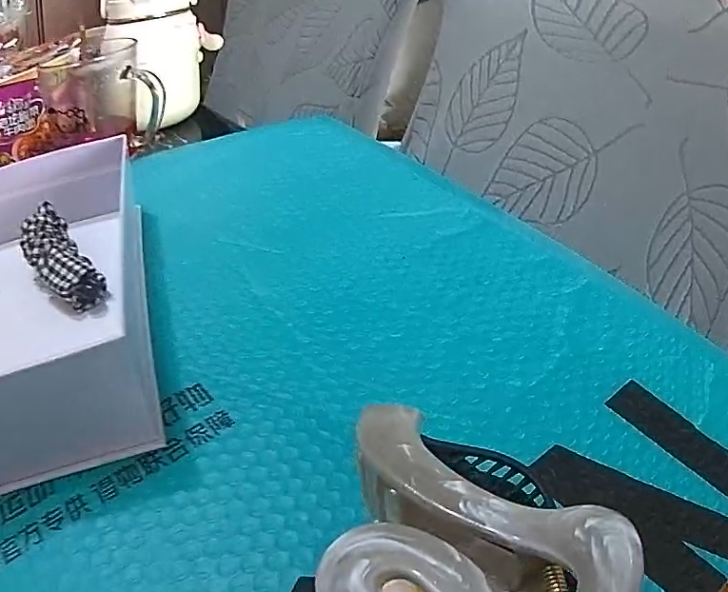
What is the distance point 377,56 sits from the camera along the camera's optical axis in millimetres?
691

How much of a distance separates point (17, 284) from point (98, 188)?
0.278ft

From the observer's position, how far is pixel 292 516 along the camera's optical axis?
19.9cm

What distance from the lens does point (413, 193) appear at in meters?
0.40

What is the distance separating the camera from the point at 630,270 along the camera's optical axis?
0.44 meters

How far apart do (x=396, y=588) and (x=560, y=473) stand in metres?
0.14

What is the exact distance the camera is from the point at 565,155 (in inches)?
18.72

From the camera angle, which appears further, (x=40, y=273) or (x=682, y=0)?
(x=682, y=0)

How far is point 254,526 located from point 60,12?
4002 millimetres

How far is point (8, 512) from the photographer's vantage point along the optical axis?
0.640ft

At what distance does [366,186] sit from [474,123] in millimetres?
178

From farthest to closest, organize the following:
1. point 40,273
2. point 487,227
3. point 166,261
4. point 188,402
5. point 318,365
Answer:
point 487,227 > point 166,261 > point 40,273 > point 318,365 > point 188,402

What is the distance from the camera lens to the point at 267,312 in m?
0.30

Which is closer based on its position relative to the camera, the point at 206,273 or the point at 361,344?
the point at 361,344

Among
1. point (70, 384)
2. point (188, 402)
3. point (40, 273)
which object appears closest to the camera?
point (70, 384)

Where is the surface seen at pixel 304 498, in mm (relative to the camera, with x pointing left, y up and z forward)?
(23, -74, 206)

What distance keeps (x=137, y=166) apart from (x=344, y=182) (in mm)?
170

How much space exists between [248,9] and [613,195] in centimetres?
70.2

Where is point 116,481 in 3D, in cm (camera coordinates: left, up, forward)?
(10.1, -6.7, 21.0)

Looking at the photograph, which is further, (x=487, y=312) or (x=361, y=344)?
(x=487, y=312)

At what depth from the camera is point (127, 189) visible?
1.014 ft

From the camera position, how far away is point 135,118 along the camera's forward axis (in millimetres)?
466

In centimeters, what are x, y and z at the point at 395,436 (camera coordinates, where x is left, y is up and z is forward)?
(-0.7, -3.3, 13.7)
